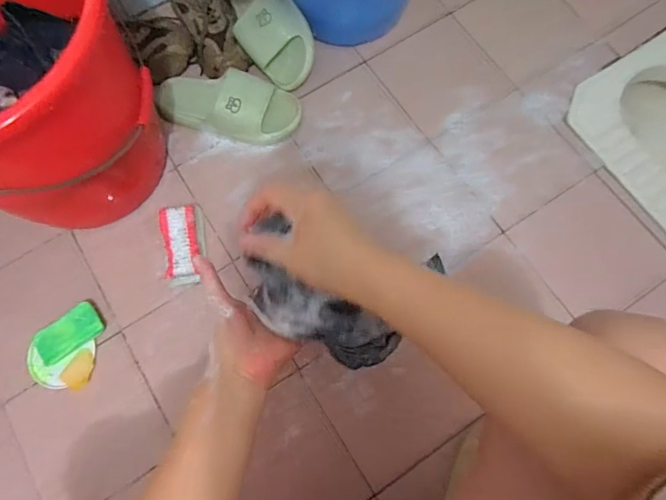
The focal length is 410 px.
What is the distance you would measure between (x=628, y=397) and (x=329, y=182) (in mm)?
528

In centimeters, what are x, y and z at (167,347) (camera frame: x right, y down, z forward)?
(-25.8, 15.2, 62.2)

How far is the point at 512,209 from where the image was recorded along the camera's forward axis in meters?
0.694

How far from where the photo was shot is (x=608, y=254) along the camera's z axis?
680 millimetres

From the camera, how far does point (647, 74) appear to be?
76.0 cm

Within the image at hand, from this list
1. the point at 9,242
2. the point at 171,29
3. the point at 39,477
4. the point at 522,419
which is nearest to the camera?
the point at 522,419

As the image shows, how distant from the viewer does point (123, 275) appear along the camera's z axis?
65.1 centimetres

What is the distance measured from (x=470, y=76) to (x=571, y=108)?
18.9 centimetres

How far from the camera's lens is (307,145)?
72.0cm

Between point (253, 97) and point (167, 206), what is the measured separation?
0.773 ft

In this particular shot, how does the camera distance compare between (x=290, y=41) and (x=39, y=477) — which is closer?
(x=39, y=477)

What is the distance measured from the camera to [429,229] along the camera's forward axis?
686 mm

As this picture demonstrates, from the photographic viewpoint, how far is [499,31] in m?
0.838

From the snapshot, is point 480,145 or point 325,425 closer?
point 325,425

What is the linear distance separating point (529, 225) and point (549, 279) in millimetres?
91

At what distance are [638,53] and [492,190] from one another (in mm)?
381

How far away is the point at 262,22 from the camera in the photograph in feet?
2.213

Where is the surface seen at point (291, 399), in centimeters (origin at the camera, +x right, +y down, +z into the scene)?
(-6.3, 22.4, 61.3)

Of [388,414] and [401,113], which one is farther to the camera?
[401,113]

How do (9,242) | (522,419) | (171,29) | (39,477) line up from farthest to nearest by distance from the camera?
(171,29), (9,242), (39,477), (522,419)

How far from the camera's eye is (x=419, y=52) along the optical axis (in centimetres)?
75.6

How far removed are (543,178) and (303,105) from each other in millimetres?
431

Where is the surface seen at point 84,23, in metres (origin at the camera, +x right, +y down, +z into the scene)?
(-0.245, -0.223, 0.390)
